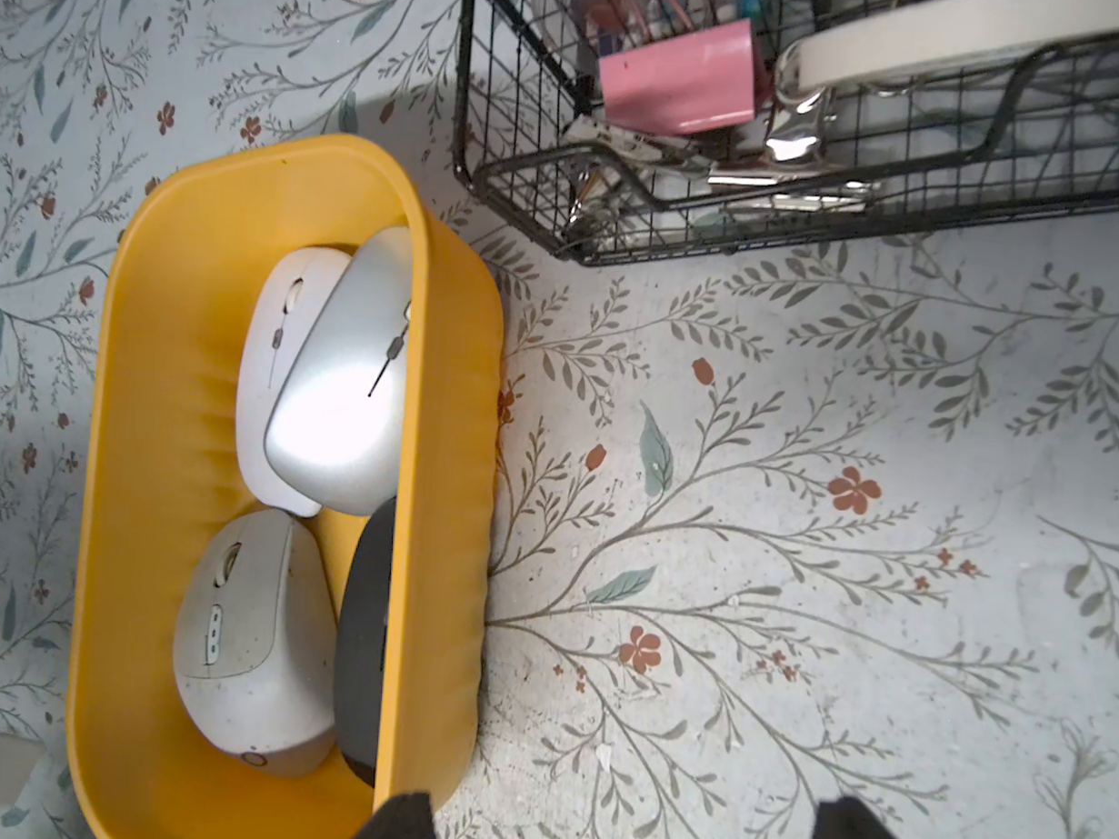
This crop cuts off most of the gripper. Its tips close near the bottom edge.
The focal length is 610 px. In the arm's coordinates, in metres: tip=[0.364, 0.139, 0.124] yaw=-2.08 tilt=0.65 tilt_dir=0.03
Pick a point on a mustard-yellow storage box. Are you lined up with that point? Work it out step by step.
Mustard-yellow storage box: pixel (221, 833)
Going straight down, the gripper lands at: (761, 669)
Offset right in the image: about -0.215 m
Offset up in the image: about -0.073 m
Image right, in the arm's axes = (cos(yaw), sin(yaw)) = (cos(-2.08), sin(-2.08)) = (-0.487, -0.873)
Image up, in the arm's axes = (-sin(yaw), cos(yaw)) = (0.873, -0.487)
Move = offset right * image right + offset up * image up = -0.215 * (-0.487, -0.873) + (-0.073) * (0.873, -0.487) = (0.041, 0.223) m
New position = tip + move = (0.364, 0.139) + (0.041, 0.223) = (0.405, 0.362) m
Distance to move = sqrt(0.041^2 + 0.223^2) = 0.227 m
Lined up (within 0.02 m)? 0.227 >= 0.02, so no
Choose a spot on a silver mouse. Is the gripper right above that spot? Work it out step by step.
Silver mouse: pixel (336, 424)
Going straight down, the gripper lands at: (761, 669)
Offset right in the image: about -0.160 m
Offset up in the image: about 0.083 m
Image right, in the arm's axes = (cos(yaw), sin(yaw)) = (cos(-2.08), sin(-2.08)) = (-0.487, -0.873)
Image up, in the arm's axes = (-sin(yaw), cos(yaw)) = (0.873, -0.487)
Move = offset right * image right + offset up * image up = -0.160 * (-0.487, -0.873) + 0.083 * (0.873, -0.487) = (0.150, 0.099) m
New position = tip + move = (0.364, 0.139) + (0.150, 0.099) = (0.514, 0.238) m
Distance to move = sqrt(0.150^2 + 0.099^2) = 0.180 m
Lined up (within 0.02 m)? 0.180 >= 0.02, so no
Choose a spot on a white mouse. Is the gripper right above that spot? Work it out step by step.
White mouse: pixel (257, 613)
Going straight down, the gripper lands at: (761, 669)
Offset right in the image: about -0.205 m
Offset up in the image: about 0.010 m
Image right, in the arm's axes = (cos(yaw), sin(yaw)) = (cos(-2.08), sin(-2.08)) = (-0.487, -0.873)
Image up, in the arm's axes = (-sin(yaw), cos(yaw)) = (0.873, -0.487)
Move = offset right * image right + offset up * image up = -0.205 * (-0.487, -0.873) + 0.010 * (0.873, -0.487) = (0.109, 0.174) m
New position = tip + move = (0.364, 0.139) + (0.109, 0.174) = (0.473, 0.313) m
Distance to move = sqrt(0.109^2 + 0.174^2) = 0.205 m
Lined up (within 0.02 m)? 0.205 >= 0.02, so no
